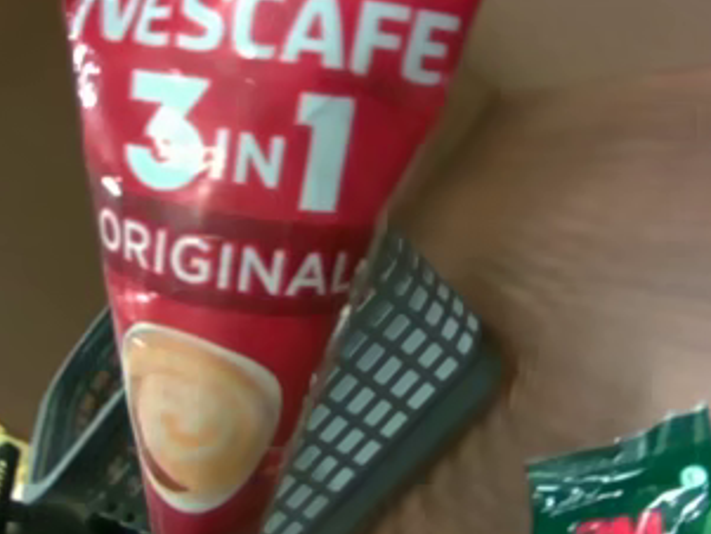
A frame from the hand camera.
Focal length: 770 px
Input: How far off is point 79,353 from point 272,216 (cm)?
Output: 82 cm.
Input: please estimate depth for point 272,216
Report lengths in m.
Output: 0.06 m.
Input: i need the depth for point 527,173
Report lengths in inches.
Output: 38 in.
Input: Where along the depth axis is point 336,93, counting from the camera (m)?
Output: 0.06 m.
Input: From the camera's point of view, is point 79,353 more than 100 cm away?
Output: No.
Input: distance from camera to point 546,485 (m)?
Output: 0.60 m.
